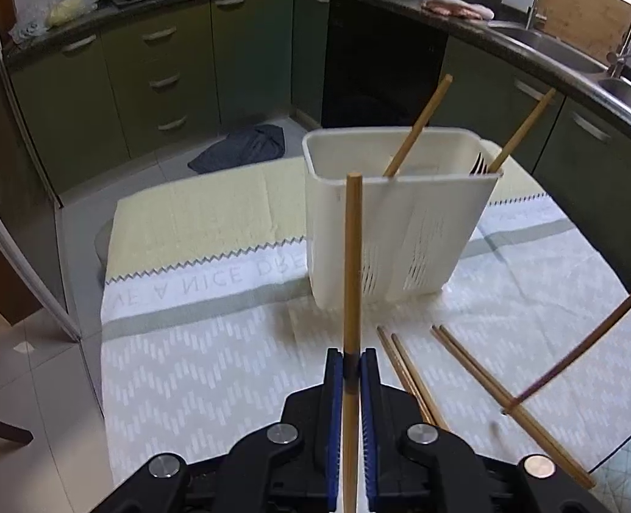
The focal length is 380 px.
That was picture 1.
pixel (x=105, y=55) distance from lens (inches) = 45.7
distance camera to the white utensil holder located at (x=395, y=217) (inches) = 10.4
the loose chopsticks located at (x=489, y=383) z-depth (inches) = 11.9
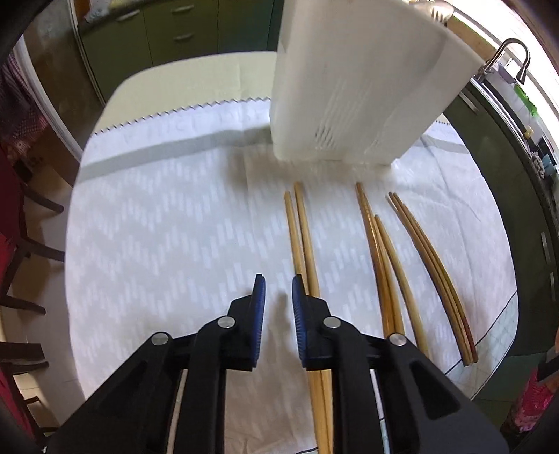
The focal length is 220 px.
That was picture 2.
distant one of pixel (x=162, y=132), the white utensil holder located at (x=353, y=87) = pixel (x=162, y=132)
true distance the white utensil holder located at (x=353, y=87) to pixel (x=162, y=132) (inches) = 7.2
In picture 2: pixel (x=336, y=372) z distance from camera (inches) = 2.2
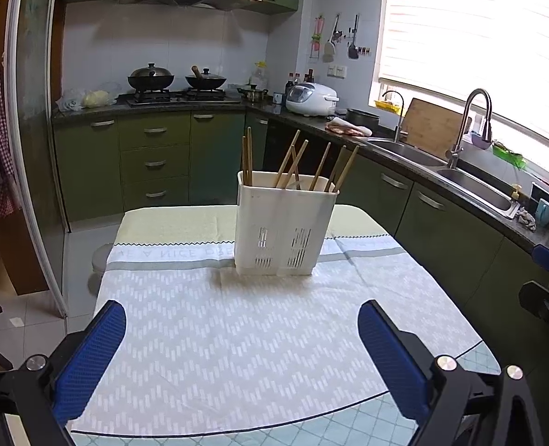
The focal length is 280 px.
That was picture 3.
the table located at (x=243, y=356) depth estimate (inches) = 12.6
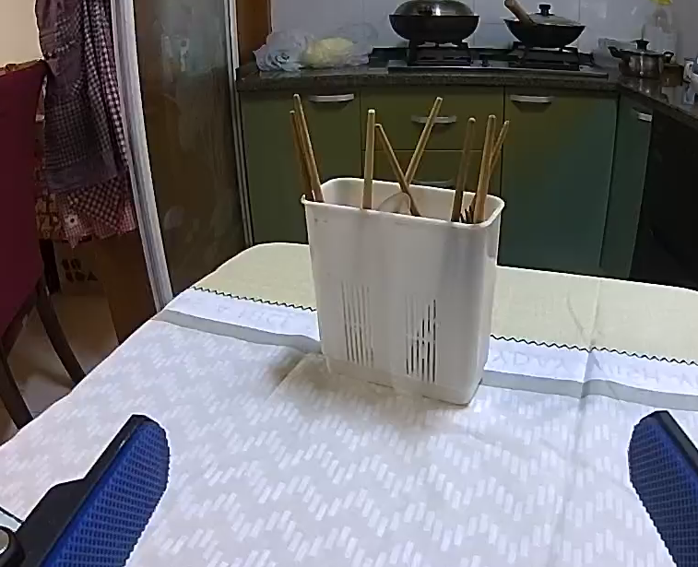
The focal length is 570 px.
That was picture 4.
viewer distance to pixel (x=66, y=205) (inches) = 54.4
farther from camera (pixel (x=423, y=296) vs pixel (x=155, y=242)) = pixel (x=155, y=242)
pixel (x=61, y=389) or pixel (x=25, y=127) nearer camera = pixel (x=25, y=127)
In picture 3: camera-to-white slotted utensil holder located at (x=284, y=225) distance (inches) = 16.3
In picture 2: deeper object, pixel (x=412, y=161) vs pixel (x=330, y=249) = pixel (x=412, y=161)
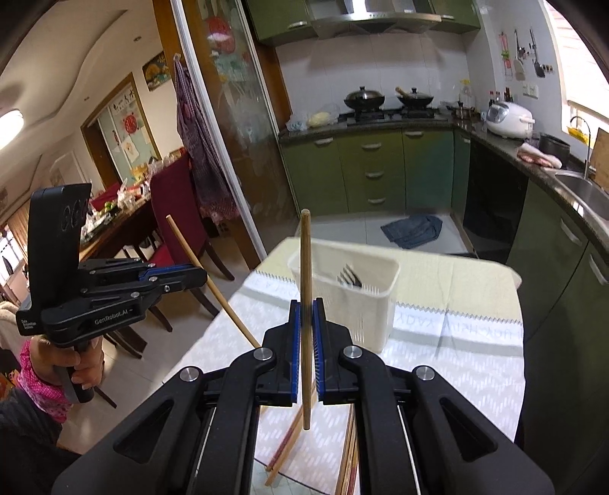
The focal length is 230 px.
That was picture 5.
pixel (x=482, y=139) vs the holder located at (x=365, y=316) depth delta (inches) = 23.3
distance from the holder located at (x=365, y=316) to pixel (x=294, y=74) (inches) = 85.2
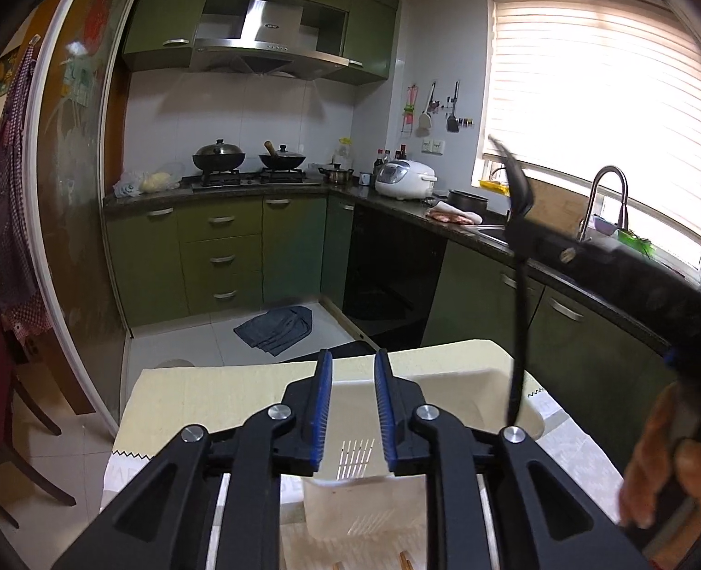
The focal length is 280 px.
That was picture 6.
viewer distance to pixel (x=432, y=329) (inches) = 44.0
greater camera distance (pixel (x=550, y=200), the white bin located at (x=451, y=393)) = pixel (x=550, y=200)
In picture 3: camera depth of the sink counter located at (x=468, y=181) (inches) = 42.4
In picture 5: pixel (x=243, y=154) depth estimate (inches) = 45.9
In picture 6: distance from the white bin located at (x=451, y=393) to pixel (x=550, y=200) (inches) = 52.1
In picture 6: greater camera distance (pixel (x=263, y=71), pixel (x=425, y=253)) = pixel (x=263, y=71)
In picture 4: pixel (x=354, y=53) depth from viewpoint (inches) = 76.3
